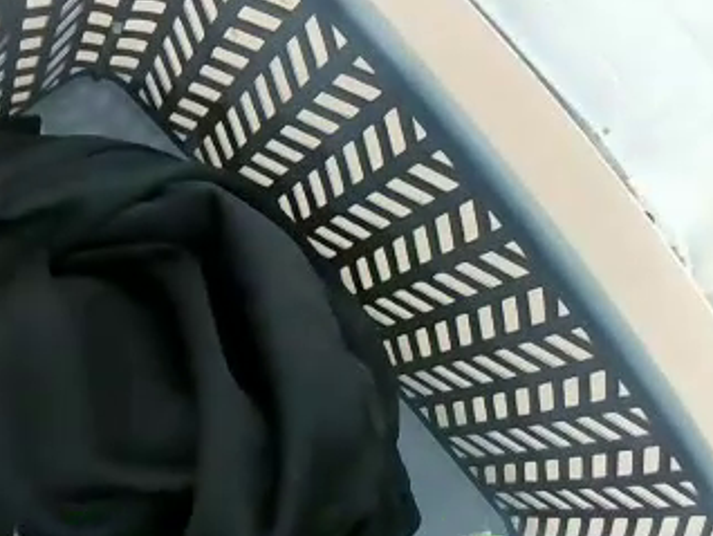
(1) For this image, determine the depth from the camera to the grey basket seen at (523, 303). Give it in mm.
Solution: 254 mm
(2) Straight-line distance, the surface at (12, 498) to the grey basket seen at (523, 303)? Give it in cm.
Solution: 16.7 cm
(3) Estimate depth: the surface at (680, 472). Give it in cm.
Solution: 25.6 cm
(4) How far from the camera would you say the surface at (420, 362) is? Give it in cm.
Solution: 31.2 cm
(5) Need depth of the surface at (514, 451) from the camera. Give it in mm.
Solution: 310 mm
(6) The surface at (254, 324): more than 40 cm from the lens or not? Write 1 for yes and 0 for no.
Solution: 0
